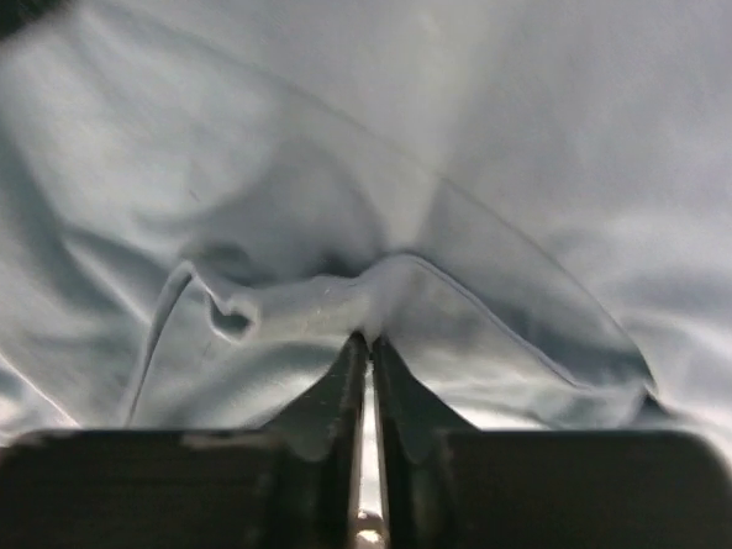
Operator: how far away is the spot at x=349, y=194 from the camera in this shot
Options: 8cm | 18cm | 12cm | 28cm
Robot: 12cm
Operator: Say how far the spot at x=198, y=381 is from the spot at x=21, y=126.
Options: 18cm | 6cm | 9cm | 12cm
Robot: 9cm
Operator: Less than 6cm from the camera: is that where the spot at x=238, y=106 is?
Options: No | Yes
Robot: No
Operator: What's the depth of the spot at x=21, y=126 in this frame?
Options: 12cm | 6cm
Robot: 12cm
